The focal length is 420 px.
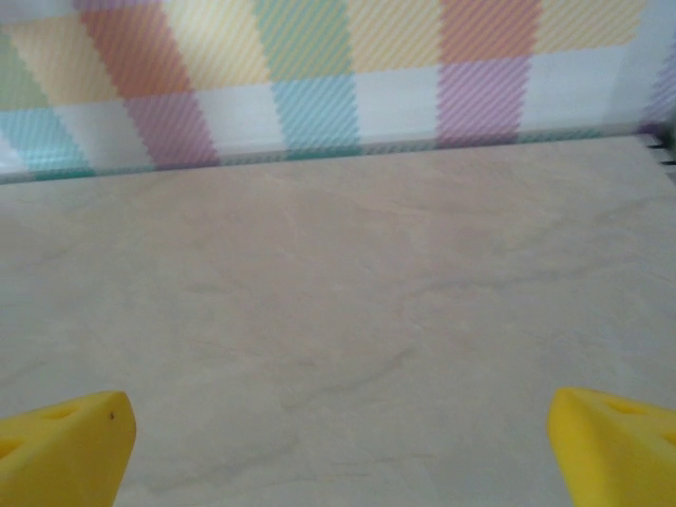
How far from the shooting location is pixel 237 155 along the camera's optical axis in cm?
50.3

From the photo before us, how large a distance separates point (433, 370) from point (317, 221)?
7.12 inches

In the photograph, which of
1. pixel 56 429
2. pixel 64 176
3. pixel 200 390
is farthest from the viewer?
pixel 64 176

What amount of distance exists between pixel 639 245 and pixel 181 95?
0.461 meters

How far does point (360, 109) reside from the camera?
0.452 metres

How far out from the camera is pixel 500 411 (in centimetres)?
24.9

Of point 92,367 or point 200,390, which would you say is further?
point 92,367

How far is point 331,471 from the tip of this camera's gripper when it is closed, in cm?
17.0

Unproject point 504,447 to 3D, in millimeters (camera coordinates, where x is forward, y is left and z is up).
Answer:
(234, -97, -109)

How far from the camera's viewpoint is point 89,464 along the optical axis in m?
0.080

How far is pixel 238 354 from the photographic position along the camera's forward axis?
0.302 m

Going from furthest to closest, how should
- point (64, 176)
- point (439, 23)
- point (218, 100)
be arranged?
1. point (64, 176)
2. point (218, 100)
3. point (439, 23)

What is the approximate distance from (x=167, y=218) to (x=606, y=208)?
16.27 inches

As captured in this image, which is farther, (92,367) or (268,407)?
(92,367)

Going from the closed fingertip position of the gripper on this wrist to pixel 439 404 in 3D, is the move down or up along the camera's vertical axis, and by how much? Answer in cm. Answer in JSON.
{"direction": "down", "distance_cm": 5.7}

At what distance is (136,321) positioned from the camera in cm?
33.6

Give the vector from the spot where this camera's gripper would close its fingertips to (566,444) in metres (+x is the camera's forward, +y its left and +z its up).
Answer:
(-0.005, -0.048, -0.005)

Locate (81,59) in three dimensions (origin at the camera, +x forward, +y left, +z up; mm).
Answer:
(435, 266, 207)

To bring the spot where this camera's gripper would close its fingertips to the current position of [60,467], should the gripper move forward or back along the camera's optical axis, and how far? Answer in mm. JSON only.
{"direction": "back", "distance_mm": 21}

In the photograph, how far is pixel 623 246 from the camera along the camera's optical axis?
32.3 cm

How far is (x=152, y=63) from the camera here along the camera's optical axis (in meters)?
0.433

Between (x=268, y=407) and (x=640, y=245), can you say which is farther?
(x=640, y=245)

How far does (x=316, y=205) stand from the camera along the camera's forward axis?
16.11 inches

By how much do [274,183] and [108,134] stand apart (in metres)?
0.224

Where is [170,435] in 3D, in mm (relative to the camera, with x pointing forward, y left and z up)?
(265, 105, -116)

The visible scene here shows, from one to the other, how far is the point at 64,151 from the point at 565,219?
0.571 meters

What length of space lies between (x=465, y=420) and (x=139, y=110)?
1.505 feet
